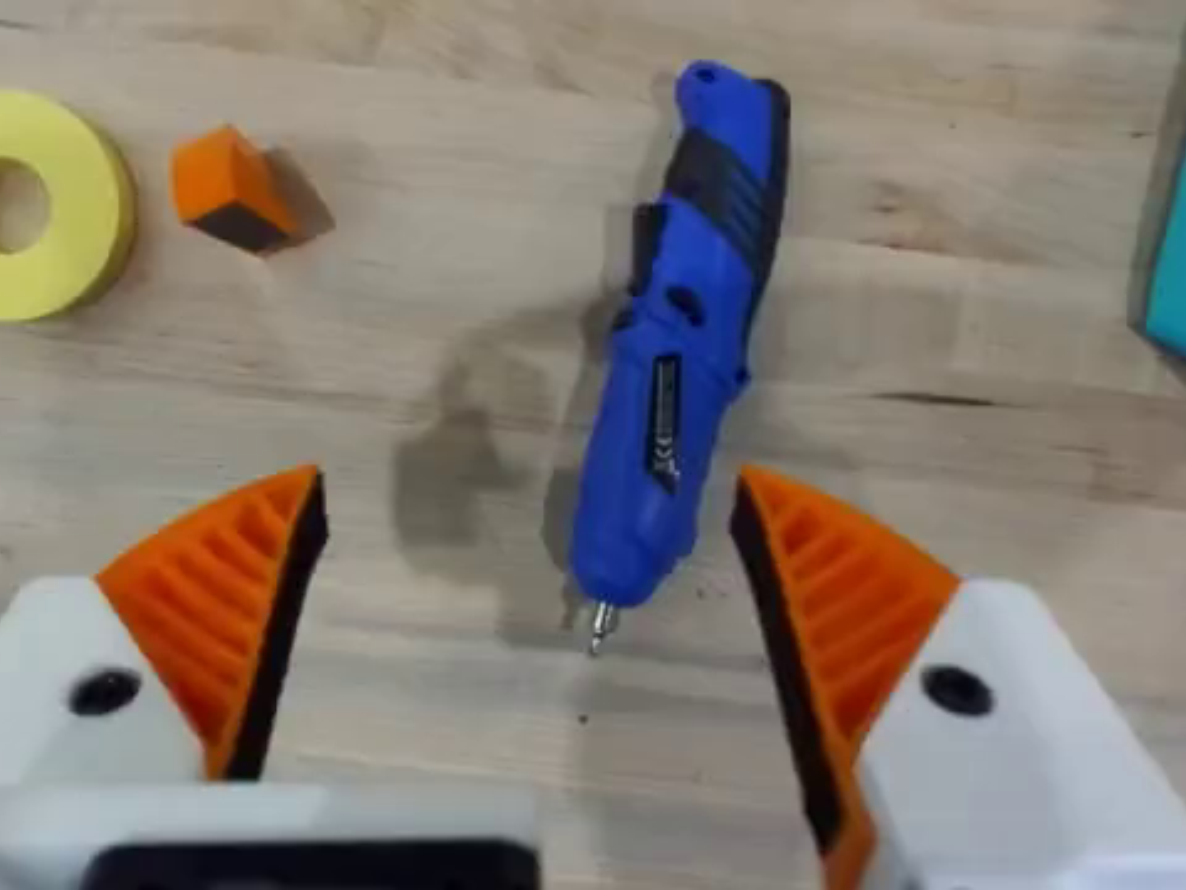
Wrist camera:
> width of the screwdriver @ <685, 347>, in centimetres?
5.3 centimetres.
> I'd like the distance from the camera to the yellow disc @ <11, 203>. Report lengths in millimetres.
361 millimetres.
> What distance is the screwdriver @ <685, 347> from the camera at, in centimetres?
32.7 centimetres.
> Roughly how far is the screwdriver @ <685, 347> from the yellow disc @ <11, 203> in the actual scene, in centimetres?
27.2 centimetres.
